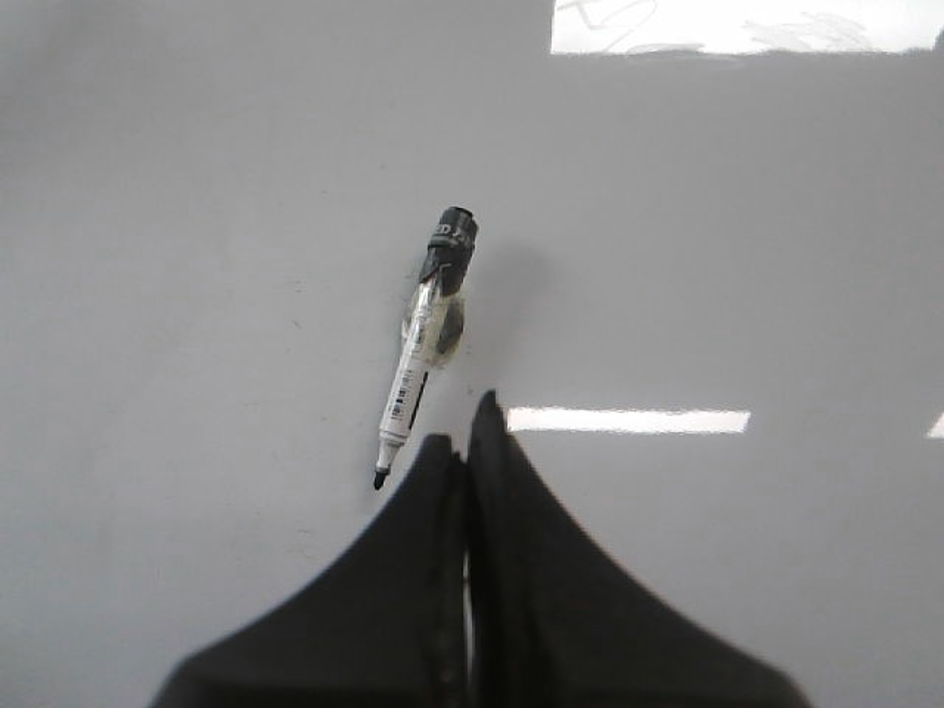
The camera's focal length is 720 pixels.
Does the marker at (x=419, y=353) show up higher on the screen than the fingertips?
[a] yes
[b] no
[a] yes
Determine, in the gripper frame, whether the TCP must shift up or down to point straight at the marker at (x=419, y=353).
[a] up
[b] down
[b] down
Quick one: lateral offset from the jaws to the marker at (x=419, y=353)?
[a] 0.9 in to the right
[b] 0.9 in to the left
[b] 0.9 in to the left
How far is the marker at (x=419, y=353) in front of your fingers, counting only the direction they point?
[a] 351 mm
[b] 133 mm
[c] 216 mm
[c] 216 mm
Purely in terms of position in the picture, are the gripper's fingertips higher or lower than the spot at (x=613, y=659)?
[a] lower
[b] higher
[b] higher
